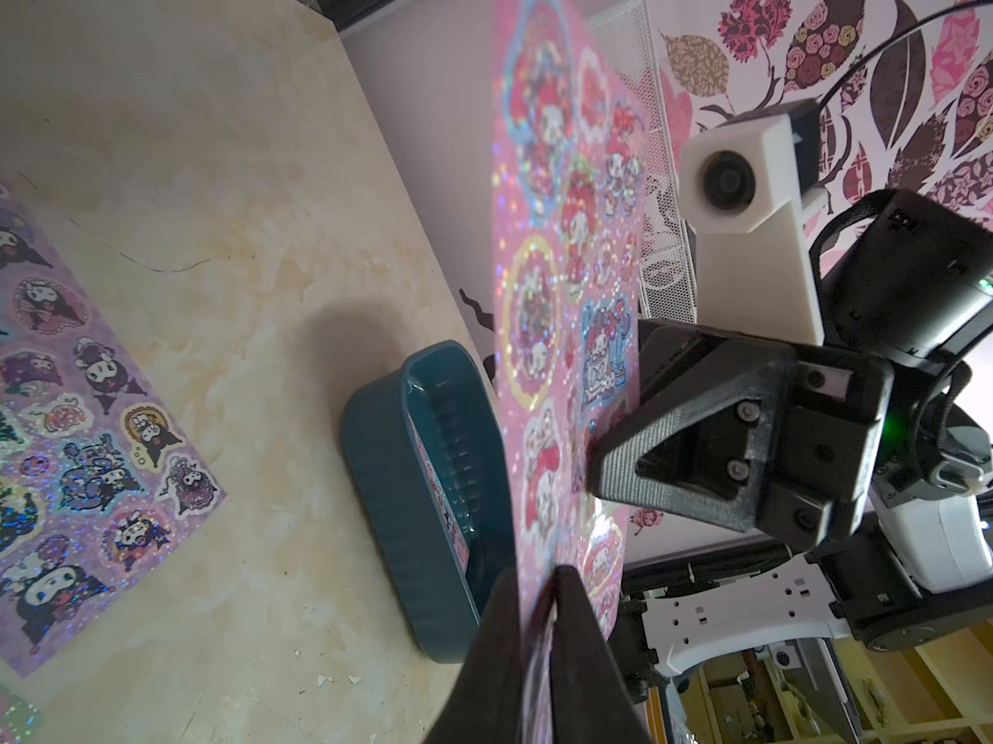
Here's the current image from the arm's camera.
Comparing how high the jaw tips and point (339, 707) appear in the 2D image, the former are higher.
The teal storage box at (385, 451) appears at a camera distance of 29 centimetres.
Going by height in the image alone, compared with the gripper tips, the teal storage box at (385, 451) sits higher.
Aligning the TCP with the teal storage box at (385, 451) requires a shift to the left.
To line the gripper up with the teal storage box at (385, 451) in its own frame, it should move 10 centimetres to the left and 10 centimetres down.
